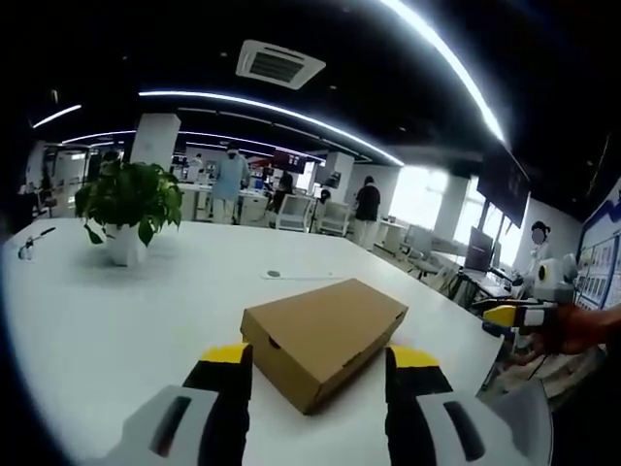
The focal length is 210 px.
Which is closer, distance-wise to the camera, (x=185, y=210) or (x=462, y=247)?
(x=185, y=210)

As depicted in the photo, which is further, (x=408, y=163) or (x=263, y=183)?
(x=263, y=183)

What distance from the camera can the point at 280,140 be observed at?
5.357m

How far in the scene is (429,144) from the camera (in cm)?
309.0

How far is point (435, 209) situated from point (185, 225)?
462.3cm

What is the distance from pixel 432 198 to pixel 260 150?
4.949 m

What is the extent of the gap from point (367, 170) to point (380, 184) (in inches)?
28.99

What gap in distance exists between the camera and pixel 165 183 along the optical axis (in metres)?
0.433

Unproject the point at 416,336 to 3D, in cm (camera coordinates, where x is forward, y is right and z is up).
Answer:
(45.6, 25.0, -21.6)

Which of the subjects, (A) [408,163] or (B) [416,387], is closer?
(B) [416,387]

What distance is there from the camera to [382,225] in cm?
451.6

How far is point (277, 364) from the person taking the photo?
9.15 inches

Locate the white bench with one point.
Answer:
(97,320)

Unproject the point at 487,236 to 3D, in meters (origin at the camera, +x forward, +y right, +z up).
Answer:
(0.879, 0.962, 0.095)

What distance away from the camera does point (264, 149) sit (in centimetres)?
549.6

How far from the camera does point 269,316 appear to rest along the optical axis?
0.274m

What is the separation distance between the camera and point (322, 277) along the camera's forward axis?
69.2cm

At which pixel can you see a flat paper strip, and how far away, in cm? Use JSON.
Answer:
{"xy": [291, 277], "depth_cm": 62.8}

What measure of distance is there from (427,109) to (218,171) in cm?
298.8
